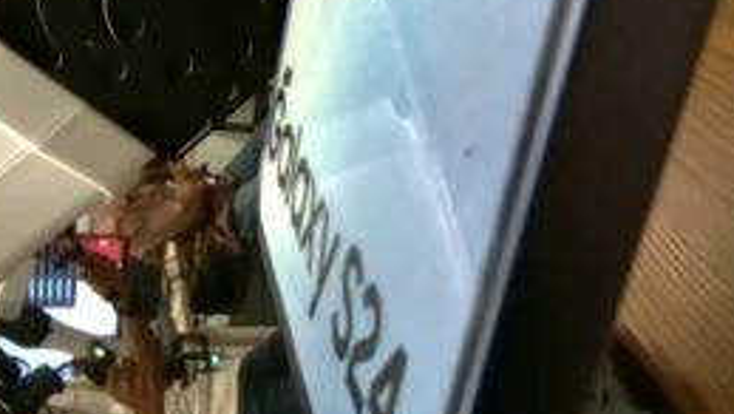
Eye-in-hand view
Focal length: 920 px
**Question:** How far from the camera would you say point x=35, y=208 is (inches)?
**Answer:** 11.1 inches

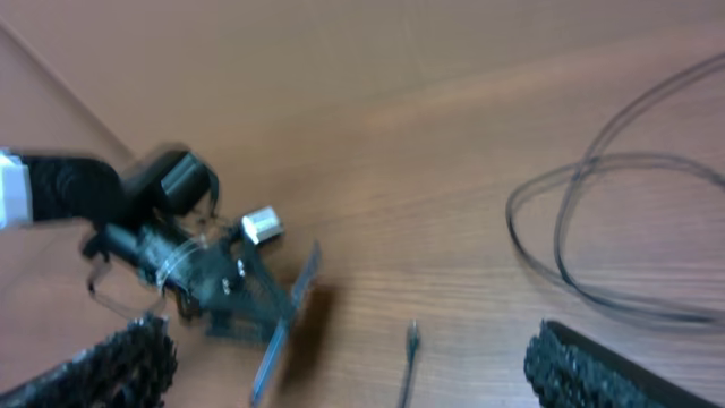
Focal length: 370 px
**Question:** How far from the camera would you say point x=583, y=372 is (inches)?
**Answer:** 3.0 inches

